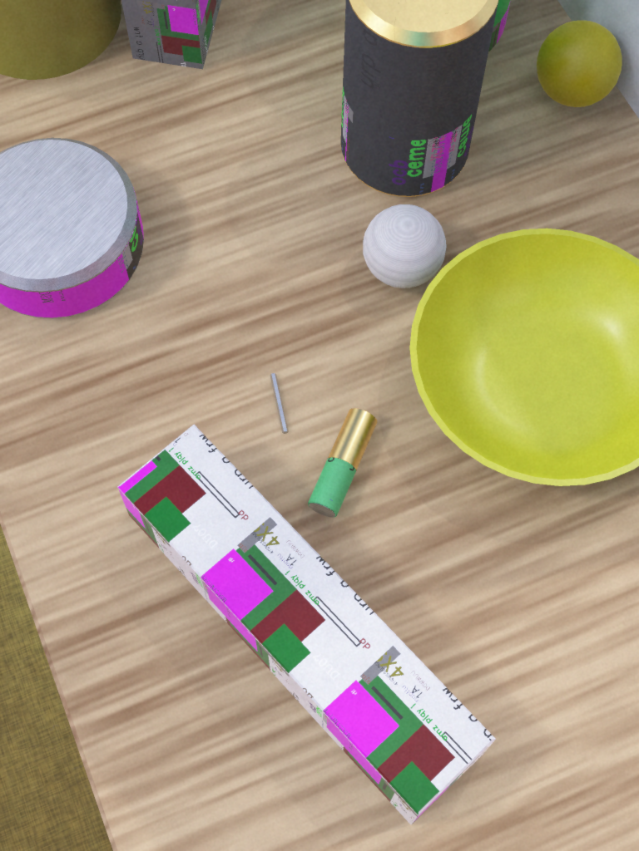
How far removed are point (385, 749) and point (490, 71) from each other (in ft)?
1.20

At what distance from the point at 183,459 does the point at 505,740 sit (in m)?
0.18

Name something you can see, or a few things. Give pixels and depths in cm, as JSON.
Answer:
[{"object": "box", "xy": [305, 623], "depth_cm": 51.7}, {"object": "can", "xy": [65, 228], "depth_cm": 59.4}]

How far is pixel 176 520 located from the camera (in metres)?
0.53

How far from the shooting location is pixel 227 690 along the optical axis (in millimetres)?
546

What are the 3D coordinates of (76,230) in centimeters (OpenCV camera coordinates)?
(-11.3, -9.1, 59.4)

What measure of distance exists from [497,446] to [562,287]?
3.53 inches

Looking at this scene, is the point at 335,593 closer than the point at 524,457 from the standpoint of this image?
Yes

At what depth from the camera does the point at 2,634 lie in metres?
1.34

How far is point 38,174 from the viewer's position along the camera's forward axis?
23.86 inches

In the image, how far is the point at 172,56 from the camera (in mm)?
668

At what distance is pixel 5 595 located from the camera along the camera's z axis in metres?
1.35

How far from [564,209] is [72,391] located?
26.1cm

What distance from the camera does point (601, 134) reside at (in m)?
0.66

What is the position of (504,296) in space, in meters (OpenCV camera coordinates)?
(0.089, -0.062, 0.611)

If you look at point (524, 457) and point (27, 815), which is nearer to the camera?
point (524, 457)

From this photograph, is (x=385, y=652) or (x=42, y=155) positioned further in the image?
(x=42, y=155)

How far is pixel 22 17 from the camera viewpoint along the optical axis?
0.63 m
